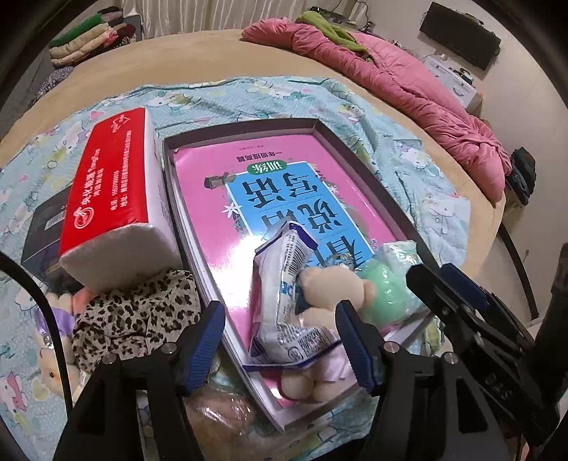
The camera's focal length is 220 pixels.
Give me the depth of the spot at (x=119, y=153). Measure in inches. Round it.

5 inches

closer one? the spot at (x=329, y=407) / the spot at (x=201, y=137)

The spot at (x=329, y=407)

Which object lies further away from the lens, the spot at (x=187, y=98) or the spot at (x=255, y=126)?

The spot at (x=187, y=98)

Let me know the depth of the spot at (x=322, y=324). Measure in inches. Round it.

5 inches

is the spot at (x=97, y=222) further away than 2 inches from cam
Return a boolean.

True

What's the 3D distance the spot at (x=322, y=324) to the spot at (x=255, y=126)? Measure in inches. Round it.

10 inches

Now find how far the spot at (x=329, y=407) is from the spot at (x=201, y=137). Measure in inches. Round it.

12 inches

